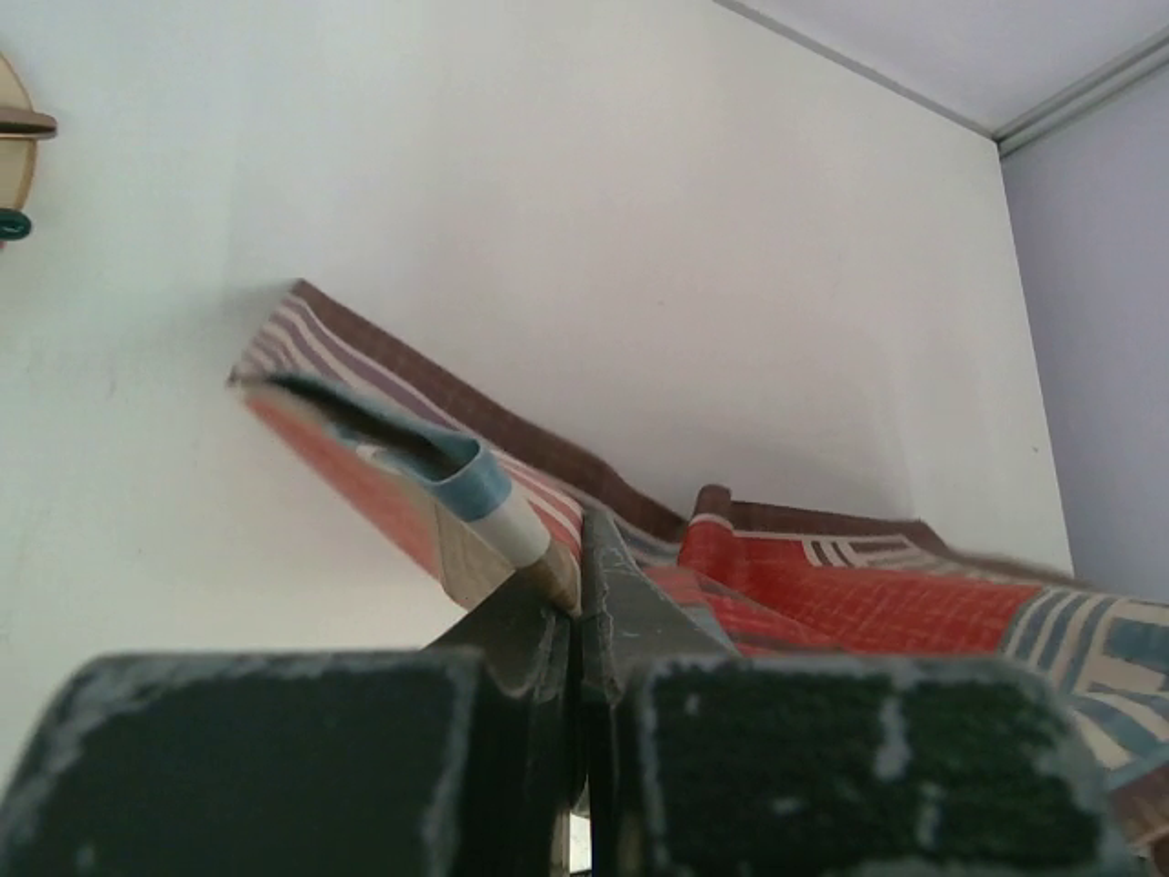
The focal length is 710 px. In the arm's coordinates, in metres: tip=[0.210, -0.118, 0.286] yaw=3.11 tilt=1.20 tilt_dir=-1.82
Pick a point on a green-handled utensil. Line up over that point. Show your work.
Green-handled utensil: pixel (13, 223)
Spot straight below the gripper: (339, 593)
Error right in the image ≈ -0.161 m
Error up in the image ≈ 0.160 m
Image right, in the arm's axes = (cos(yaw), sin(yaw)) = (cos(3.11), sin(3.11)) = (-1.000, 0.032)
Image up, in the arm's axes = (-sin(yaw), cos(yaw)) = (-0.032, -1.000)
Move = error right × image right + error up × image up = -0.161 × (-1.000, 0.032) + 0.160 × (-0.032, -1.000) = (0.156, -0.165) m
New position = tip + move = (0.210, -0.118) + (0.156, -0.165) = (0.366, -0.283) m
Length of the move = √(0.156² + (-0.165)²) = 0.227 m
Lined up to begin with (within 0.02 m)? 0.227 ≥ 0.02, so no
